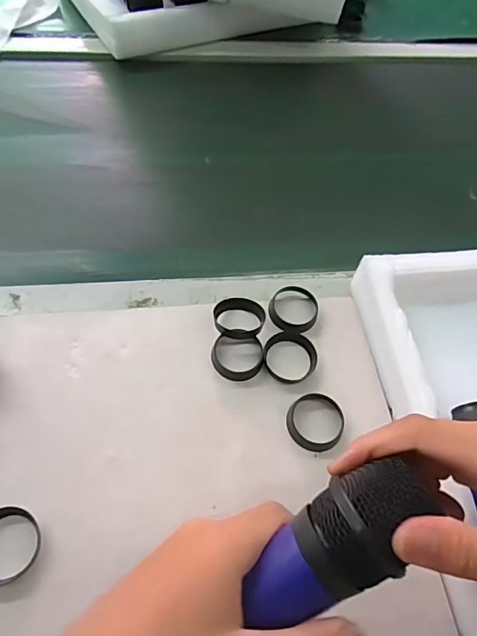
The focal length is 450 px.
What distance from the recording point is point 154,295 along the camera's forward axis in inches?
15.84

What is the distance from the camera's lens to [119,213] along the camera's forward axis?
1.983 ft

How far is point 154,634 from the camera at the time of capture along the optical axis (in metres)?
0.180

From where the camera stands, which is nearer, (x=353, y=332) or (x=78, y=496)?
(x=78, y=496)

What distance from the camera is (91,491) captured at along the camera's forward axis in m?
0.306

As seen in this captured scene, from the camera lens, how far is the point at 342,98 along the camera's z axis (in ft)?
2.028

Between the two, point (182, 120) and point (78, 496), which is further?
point (182, 120)

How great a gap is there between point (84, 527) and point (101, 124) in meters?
0.502

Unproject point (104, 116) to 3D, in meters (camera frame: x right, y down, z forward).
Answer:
(-0.179, -0.269, 0.597)

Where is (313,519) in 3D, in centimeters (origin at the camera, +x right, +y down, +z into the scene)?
(3.5, 9.4, 20.9)

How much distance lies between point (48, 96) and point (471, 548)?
2.153 ft

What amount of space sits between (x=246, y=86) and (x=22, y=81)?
30.3 cm

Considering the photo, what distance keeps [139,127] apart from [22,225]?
209mm

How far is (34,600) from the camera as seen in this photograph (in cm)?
27.4

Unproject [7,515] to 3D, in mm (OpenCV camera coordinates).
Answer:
(-152, 130, 293)

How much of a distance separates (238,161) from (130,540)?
0.521m

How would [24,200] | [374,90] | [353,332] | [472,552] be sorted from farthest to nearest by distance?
[374,90]
[24,200]
[353,332]
[472,552]

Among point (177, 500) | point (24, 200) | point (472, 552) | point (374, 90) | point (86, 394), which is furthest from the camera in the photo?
point (374, 90)

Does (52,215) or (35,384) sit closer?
(35,384)

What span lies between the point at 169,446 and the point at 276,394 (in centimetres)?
9.4

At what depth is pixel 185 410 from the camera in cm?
34.1

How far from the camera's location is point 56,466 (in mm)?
317

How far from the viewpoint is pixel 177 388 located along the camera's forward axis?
0.351 metres
